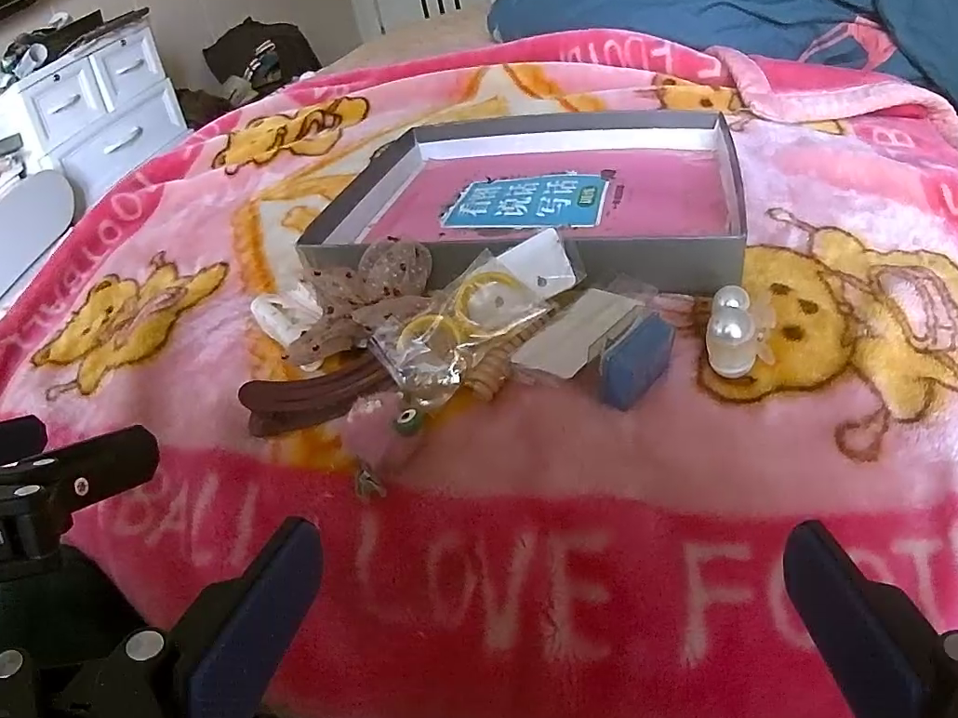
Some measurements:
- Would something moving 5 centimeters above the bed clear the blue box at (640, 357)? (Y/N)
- Y
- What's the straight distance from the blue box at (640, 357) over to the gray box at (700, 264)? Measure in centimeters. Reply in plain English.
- The straight-line distance between the blue box at (640, 357) and the gray box at (700, 264) is 9.2 centimeters.
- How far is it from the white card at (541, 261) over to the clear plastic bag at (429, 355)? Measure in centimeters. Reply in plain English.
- Going straight from the white card at (541, 261) to the clear plastic bag at (429, 355) covers 8.1 centimeters.
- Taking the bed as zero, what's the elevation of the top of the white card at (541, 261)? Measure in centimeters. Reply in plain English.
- The top of the white card at (541, 261) is 3.5 centimeters above the bed.
